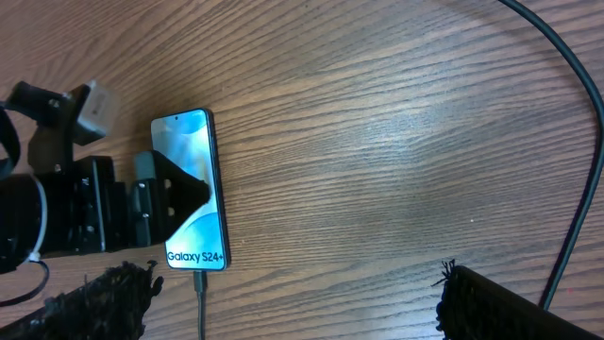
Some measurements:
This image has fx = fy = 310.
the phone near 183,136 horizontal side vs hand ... left
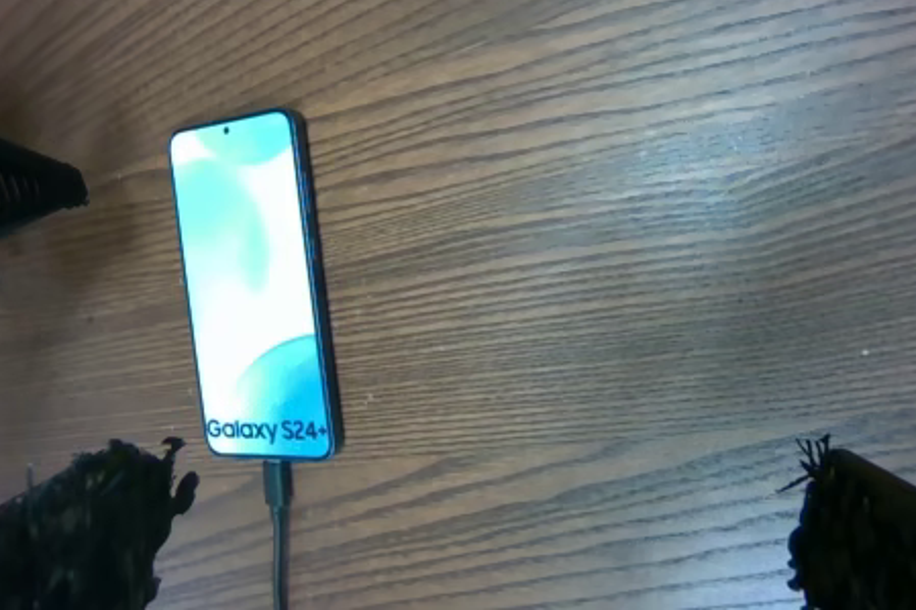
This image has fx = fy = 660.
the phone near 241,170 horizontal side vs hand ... left
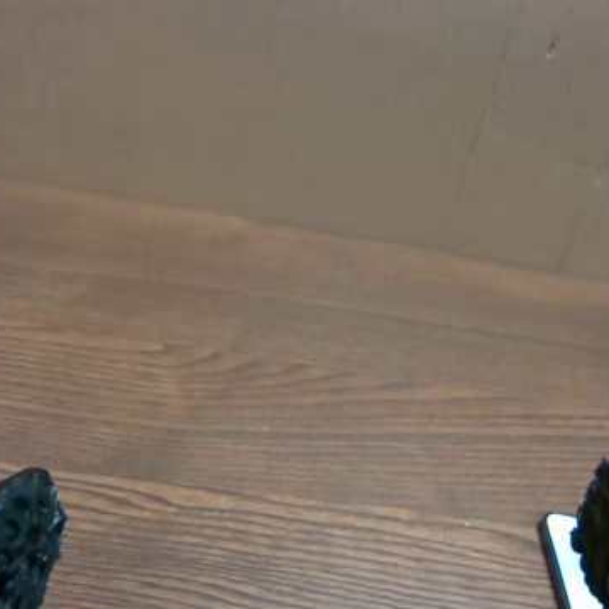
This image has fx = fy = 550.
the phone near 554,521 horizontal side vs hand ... right
